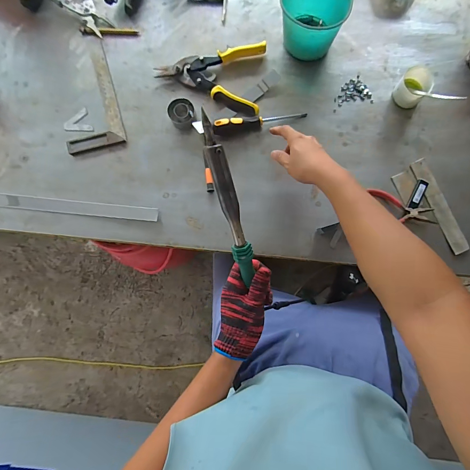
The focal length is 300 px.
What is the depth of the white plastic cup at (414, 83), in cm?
64.1
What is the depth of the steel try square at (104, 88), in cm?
61.2
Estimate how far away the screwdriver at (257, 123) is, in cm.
62.1
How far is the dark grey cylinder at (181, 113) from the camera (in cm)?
61.4
